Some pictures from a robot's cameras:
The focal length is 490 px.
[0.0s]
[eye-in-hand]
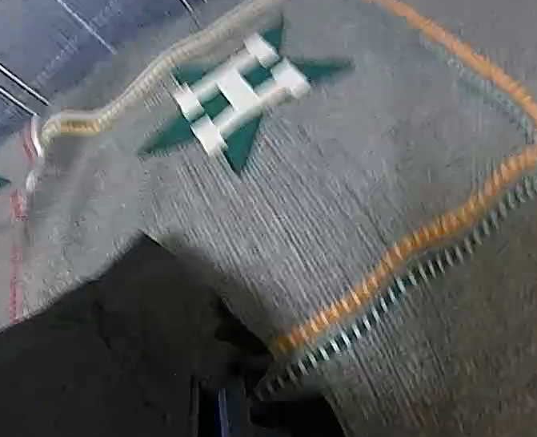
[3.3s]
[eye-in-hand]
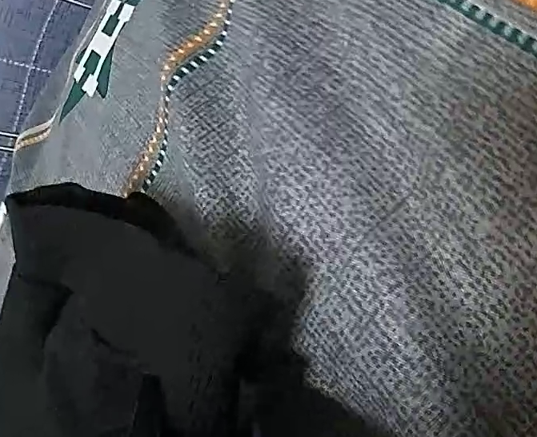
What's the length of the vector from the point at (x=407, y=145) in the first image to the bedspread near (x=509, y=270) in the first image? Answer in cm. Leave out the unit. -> 6.1
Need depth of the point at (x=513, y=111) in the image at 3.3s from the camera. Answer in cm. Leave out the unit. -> 9.6
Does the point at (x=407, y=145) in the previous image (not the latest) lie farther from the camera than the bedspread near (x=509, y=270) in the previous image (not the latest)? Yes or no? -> yes
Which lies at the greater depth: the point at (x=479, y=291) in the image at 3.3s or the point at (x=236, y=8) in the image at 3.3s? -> point at (x=236, y=8) in the image at 3.3s
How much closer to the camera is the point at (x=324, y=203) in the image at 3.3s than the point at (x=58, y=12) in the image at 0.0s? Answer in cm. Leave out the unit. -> 21.5
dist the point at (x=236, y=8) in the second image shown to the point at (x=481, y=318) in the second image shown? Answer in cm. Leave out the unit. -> 13.1
